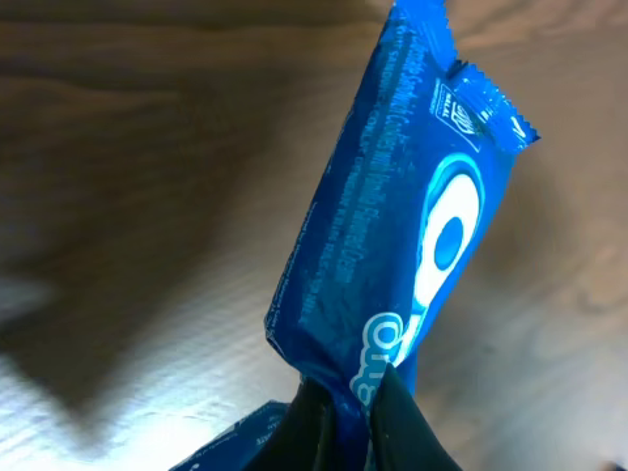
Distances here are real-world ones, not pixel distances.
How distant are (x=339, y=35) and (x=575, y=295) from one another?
257 millimetres

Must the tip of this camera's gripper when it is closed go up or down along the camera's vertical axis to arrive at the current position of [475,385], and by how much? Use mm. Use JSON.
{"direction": "down", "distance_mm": 58}

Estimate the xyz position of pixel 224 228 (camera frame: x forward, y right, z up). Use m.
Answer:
(0.163, -0.033, 0.003)

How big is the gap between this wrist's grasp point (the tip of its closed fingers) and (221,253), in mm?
85

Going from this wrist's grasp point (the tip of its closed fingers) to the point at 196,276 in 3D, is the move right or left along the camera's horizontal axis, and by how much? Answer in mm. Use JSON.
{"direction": "left", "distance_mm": 49}

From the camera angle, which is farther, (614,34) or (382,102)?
(614,34)

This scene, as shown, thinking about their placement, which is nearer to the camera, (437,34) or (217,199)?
(437,34)

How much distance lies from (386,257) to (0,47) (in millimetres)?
125

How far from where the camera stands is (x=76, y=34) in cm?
13.4

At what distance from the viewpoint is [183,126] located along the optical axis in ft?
0.498

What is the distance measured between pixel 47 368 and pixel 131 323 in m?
0.027

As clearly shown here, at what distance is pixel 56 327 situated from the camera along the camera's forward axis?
5.53 inches

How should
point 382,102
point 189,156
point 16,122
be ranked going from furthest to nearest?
point 189,156 > point 16,122 > point 382,102

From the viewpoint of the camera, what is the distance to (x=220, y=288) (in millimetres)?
165

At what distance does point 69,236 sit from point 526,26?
0.836 feet

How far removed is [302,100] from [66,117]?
0.083m

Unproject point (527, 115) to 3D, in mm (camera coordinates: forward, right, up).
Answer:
(247, 129, 73)

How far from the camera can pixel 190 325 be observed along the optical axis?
0.530 feet

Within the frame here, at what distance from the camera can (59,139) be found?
5.31 inches

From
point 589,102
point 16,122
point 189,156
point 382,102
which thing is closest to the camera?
point 382,102

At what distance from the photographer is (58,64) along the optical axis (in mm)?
132

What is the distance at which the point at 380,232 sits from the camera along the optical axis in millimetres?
79

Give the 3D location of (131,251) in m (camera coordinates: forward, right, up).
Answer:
(0.149, -0.061, -0.006)

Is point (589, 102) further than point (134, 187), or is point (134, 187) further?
point (589, 102)

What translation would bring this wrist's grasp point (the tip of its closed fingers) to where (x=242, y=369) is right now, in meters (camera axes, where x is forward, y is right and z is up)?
(0.079, -0.035, -0.020)

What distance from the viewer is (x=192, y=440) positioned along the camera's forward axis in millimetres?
167

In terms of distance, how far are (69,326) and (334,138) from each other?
11.9 centimetres
